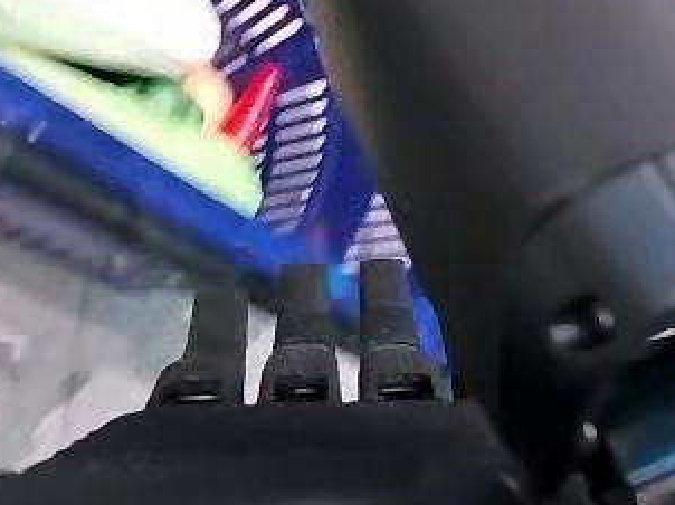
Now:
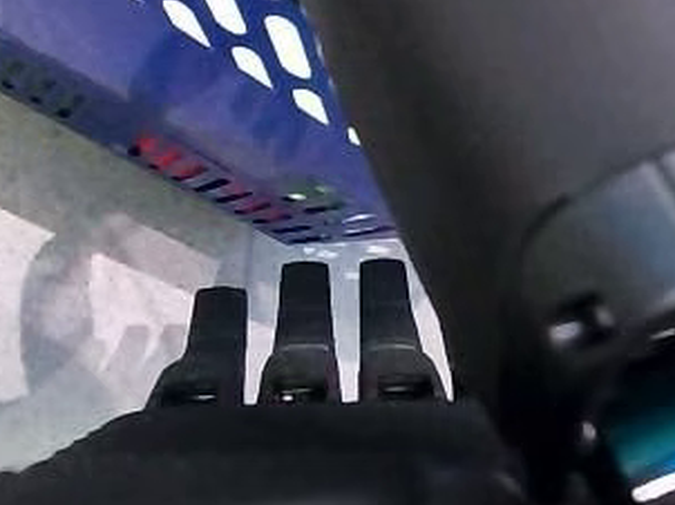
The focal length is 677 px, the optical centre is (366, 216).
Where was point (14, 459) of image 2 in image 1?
out of view
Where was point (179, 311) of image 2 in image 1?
[7, 353]
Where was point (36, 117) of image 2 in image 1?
out of view
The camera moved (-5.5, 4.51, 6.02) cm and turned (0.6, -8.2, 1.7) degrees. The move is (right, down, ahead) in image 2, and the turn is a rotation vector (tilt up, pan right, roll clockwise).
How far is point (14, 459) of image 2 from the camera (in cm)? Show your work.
Match in image 1: out of view, so can't triangulate
Depth ~ 37.9 cm
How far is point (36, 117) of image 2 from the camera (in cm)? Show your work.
Match in image 1: out of view, so can't triangulate
Depth ~ 42.3 cm
